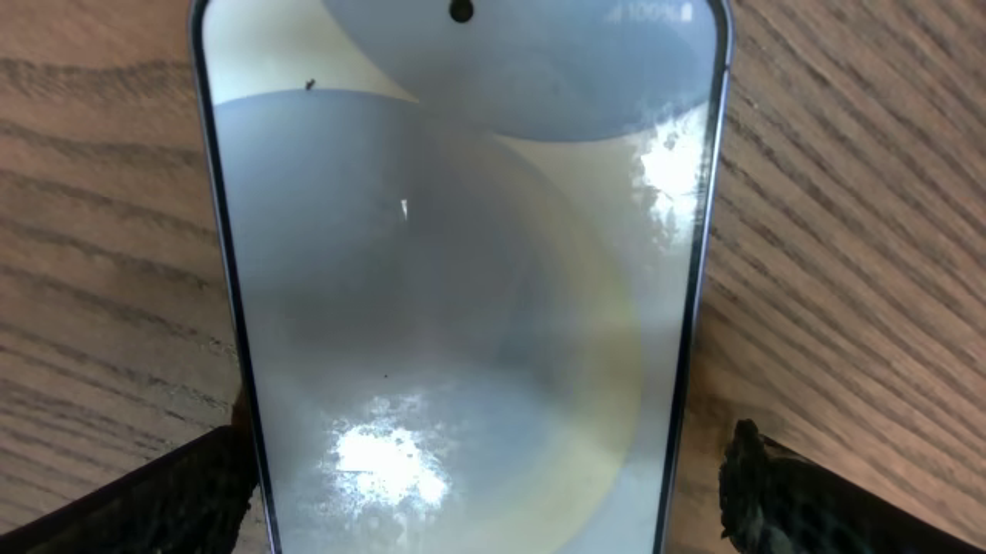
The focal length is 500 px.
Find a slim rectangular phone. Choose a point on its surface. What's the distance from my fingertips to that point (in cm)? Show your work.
Where the fingertips would meet: pixel (489, 454), depth ≈ 9.5 cm
Slim rectangular phone: pixel (464, 145), depth ≈ 7.9 cm
Forward = object depth - fingertip depth = 7.9 - 9.5 = -1.6 cm
Right of the fingertips ≈ -0.4 cm
Down from the fingertips ≈ -5.5 cm
Distance = √(forward² + right² + down²) = √((-1.6)² + (-0.4)² + (-5.5)²) = 5.7 cm
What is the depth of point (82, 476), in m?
0.10
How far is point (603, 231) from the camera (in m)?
0.09
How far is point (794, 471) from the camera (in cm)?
7.6
